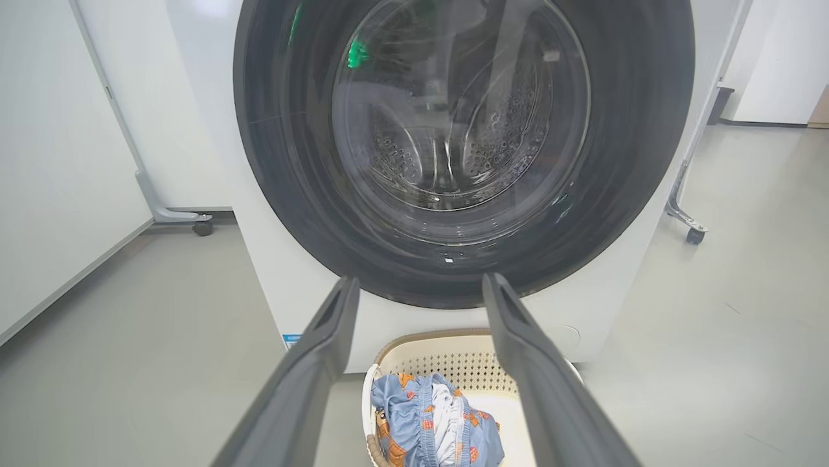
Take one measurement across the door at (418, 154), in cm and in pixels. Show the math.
Physical size ≈ 46.7 cm
Opposite edges: (247, 154), (672, 154)
Apparent size = 672 − 247 = 425 px
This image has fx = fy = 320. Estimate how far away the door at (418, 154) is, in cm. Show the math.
Distance from the camera = focal length × physical size ÷ apparent size = 320 × 46.7 ÷ 425 = 35.2 cm
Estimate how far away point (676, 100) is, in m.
0.311
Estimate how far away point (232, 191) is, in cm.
39.5
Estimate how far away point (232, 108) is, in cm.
34.1
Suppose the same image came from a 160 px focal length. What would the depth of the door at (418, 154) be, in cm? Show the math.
Distance from the camera = focal length × physical size ÷ apparent size = 160 × 46.7 ÷ 425 = 17.6 cm
